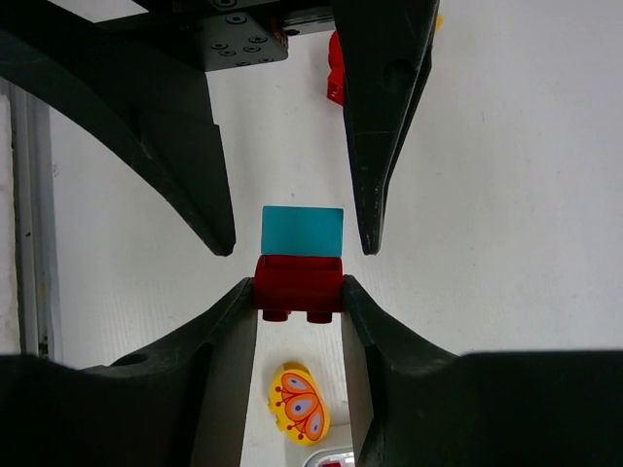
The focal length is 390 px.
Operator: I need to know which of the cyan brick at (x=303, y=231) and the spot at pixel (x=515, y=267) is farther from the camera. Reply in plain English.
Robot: When the cyan brick at (x=303, y=231) and the spot at pixel (x=515, y=267) are compared by camera distance, the farther is the spot at pixel (x=515, y=267).
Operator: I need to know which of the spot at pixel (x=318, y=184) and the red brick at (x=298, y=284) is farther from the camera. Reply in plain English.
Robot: When the spot at pixel (x=318, y=184) and the red brick at (x=298, y=284) are compared by camera distance, the farther is the spot at pixel (x=318, y=184).
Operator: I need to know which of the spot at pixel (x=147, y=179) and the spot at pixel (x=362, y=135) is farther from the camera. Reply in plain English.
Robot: When the spot at pixel (x=147, y=179) and the spot at pixel (x=362, y=135) are compared by camera distance, the farther is the spot at pixel (x=147, y=179).
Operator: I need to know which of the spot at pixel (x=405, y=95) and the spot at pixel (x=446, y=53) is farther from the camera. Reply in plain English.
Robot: When the spot at pixel (x=405, y=95) and the spot at pixel (x=446, y=53) are compared by camera distance, the farther is the spot at pixel (x=446, y=53).
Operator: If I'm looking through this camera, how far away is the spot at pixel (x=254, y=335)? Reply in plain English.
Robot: The z-distance from the camera to the spot at pixel (x=254, y=335) is 13.9 cm.
